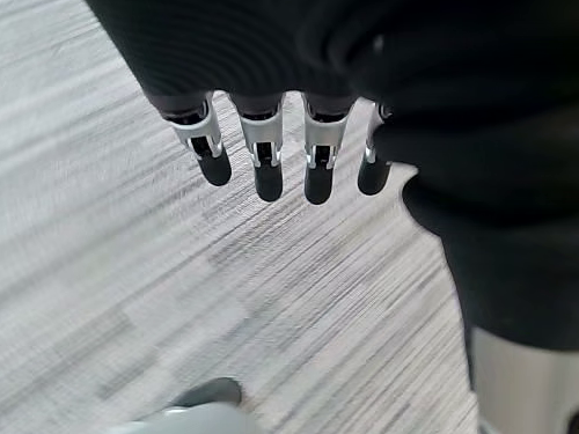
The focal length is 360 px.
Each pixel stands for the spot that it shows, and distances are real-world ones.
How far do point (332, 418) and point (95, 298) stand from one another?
40.7cm

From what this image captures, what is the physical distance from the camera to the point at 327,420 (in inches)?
21.65

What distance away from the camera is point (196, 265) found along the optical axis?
0.582 m

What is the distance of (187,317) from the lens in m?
0.556

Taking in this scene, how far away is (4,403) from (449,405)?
677mm

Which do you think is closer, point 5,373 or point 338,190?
point 5,373

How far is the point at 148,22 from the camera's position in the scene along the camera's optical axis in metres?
0.073

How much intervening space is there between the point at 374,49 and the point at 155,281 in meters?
0.564

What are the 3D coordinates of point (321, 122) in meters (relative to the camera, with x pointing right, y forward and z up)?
(0.013, 0.147, 0.038)

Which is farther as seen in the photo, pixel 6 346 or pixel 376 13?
pixel 6 346

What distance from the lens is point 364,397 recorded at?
1.884 feet

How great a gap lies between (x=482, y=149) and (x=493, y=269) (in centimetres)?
2.8

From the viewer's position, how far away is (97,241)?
56.8 centimetres

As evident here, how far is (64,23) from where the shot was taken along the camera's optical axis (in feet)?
2.183

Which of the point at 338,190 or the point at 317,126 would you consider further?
the point at 338,190

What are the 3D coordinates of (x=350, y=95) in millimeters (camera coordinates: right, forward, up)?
(16, 98, 32)

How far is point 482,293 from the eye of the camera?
8.1 centimetres

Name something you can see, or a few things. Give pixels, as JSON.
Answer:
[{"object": "grey plank floor", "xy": [60, 240]}]
